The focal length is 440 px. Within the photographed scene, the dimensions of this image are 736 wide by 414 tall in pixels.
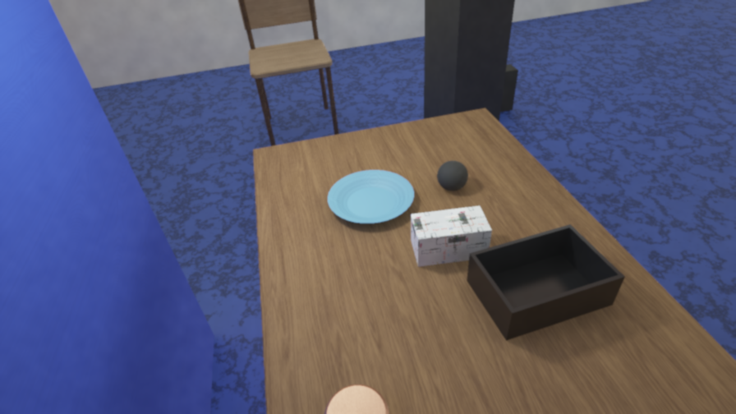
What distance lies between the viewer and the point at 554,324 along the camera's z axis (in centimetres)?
69.2

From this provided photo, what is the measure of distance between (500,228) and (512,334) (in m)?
0.253

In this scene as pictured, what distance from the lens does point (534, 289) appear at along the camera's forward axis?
74.5 cm

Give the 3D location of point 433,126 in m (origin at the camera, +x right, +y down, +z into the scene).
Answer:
(0.178, -0.218, 1.199)

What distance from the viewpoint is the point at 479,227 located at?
2.545 feet

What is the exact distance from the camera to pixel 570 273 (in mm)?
767

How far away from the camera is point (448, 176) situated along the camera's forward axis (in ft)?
3.057

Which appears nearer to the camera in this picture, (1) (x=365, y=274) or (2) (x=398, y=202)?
(1) (x=365, y=274)

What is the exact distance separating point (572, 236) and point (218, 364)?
4.089 feet

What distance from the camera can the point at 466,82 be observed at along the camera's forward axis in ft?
5.709

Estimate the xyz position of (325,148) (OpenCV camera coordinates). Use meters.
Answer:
(-0.111, -0.154, 1.152)

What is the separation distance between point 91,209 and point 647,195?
85.71 inches

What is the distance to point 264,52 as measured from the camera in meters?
2.548

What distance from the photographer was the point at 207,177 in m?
2.415

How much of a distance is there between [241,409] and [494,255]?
3.416ft

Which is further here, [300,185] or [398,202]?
[300,185]

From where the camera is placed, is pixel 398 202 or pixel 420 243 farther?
pixel 398 202
